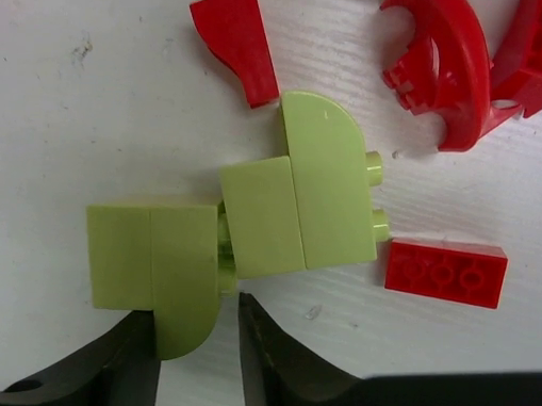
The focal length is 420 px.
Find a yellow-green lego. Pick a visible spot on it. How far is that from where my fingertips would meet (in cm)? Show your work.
Where the fingertips would meet: at (200, 303), depth ≈ 14.9 cm
Yellow-green lego: at (259, 193), depth ≈ 11.3 cm
Forward = object depth - fingertip depth = 11.3 - 14.9 = -3.6 cm
Right of the fingertips ≈ 1.7 cm
Down from the fingertips ≈ -3.4 cm
Distance = √(forward² + right² + down²) = √((-3.6)² + 1.7² + (-3.4)²) = 5.2 cm
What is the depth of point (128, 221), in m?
0.12
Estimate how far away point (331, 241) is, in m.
0.11
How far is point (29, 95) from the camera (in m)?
0.15
